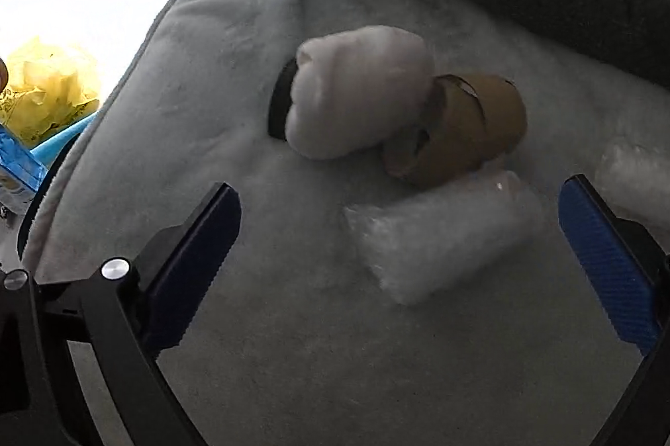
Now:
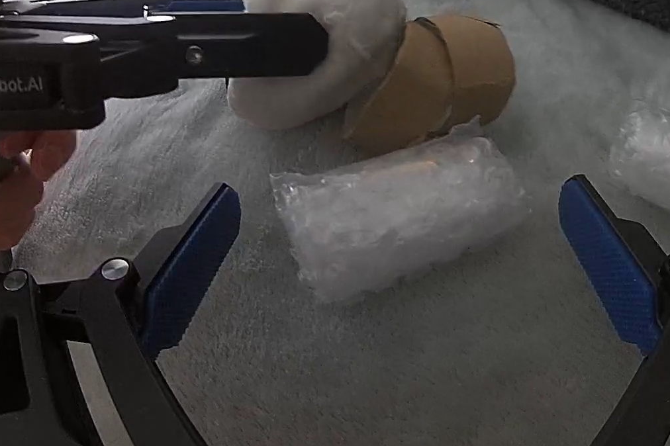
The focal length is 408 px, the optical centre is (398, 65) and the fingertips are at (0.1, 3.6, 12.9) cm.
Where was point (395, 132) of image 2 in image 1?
[440, 170]
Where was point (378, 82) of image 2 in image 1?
[418, 128]
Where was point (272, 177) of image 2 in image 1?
[347, 209]
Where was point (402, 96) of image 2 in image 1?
[448, 145]
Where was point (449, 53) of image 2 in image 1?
[483, 111]
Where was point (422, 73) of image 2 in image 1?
[464, 128]
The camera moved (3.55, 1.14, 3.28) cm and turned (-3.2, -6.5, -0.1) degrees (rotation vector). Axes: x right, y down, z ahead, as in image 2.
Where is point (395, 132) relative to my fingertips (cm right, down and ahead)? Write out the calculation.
Match in image 1: (440, 170)
Lens distortion: small
Without the rotation = (440, 170) rotated by (3.2, 6.5, 0.1) degrees = (487, 148)
Disparity in x = 487 - 395 = 92 px
Pixels from centre = 487 - 398 = 89 px
Depth = (focal length × move right - pixels from centre × move ahead) / disparity = (408 × 3.55 - 89 × 3.28) / 92 = (1448.4 - 291.92) / 92 = 1156.48 / 92 = 12.6 cm
Right of the camera = (x - centre x) × depth / focal length = (395 - 398) × 12.6 / 408 = -0.1 cm
Down from the camera = (y - centre y) × depth / focal length = (132 - 65) × 12.6 / 408 = 2.1 cm
Offset = (right, down, depth) - fingertips = (-0.1, 2.1, 12.6) - (0.1, 3.6, 12.9) = (-0.2, -1.5, -0.3) cm
Between the fingers? maybe
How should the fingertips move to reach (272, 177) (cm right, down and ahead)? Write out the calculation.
Match in image 1: (347, 209)
Lens distortion: small
Without the rotation = (347, 209) rotated by (3.2, 6.5, 0.1) degrees = (394, 183)
Disparity in x = 394 - 272 = 122 px
Pixels from centre = 394 - 398 = -4 px
Depth = (focal length × move right - pixels from centre × move ahead) / disparity = (408 × 3.55 - (-4) × 3.28) / 122 = (1448.4 - (-13.12)) / 122 = 1461.52 / 122 = 12.0 cm
Right of the camera ≈ -3.9 cm
Down from the camera ≈ 3.5 cm
Offset = (right, down, depth) - fingertips = (-3.9, 3.5, 12.0) - (0.1, 3.6, 12.9) = (-4.0, -0.1, -0.9) cm
Between the fingers? maybe
